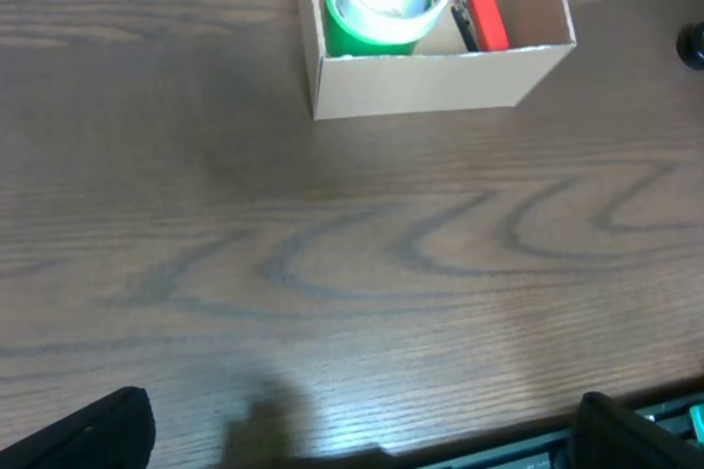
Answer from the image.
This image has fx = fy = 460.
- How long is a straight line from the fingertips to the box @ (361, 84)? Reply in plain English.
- Distance from the fingertips to the box: 29.4 cm.
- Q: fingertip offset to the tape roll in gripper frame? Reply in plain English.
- The move that takes the tool tip to the tape roll, in its own frame, is 2.0 cm to the right, 7.3 cm up and 27.4 cm forward.
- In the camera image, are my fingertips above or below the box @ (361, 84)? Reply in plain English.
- The fingertips appear below the box @ (361, 84) in the camera image.
